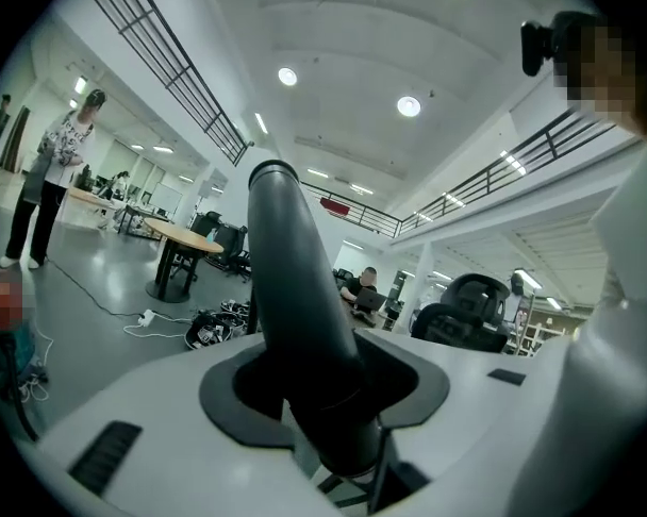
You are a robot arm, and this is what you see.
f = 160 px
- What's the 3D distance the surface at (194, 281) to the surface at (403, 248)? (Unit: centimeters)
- 516 cm
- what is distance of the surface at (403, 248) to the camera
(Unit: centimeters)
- 457 cm
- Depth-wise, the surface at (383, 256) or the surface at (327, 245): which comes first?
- the surface at (327, 245)
